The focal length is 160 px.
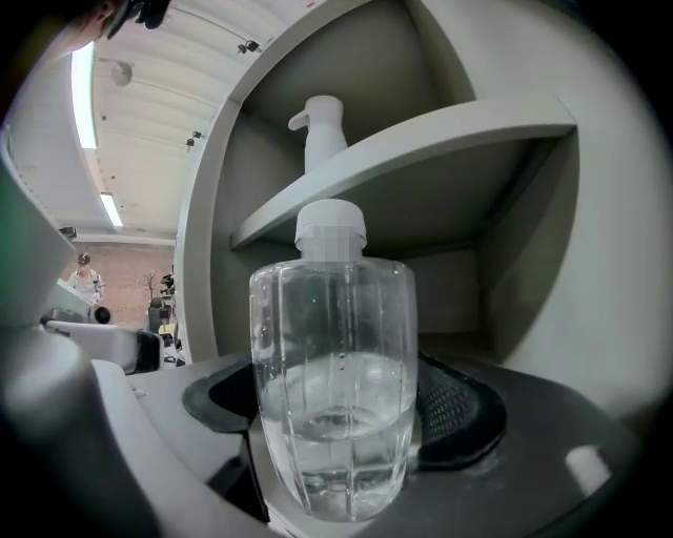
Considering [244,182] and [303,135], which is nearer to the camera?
[244,182]

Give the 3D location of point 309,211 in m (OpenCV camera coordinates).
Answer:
(-0.017, -0.037, 0.093)

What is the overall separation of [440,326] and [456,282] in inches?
4.31

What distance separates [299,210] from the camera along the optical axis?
0.109 metres

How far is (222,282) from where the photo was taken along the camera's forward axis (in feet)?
0.521

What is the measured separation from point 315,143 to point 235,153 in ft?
0.372

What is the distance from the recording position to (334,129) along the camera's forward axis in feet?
0.492

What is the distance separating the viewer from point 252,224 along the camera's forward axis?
0.137 meters

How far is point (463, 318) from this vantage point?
29.2 centimetres

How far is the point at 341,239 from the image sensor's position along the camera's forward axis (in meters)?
0.087

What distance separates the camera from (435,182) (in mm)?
85

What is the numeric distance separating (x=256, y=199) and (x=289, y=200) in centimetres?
13.3

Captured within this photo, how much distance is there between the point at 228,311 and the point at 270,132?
0.944ft

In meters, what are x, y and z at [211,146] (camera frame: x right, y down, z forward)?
(-0.143, -0.143, 0.125)

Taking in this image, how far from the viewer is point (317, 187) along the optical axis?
0.299 feet

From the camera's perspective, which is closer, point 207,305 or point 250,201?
point 207,305

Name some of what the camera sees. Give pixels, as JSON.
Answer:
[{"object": "clear plastic water bottle", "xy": [335, 368]}]

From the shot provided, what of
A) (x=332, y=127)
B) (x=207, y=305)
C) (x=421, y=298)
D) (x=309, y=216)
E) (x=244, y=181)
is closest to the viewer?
(x=309, y=216)
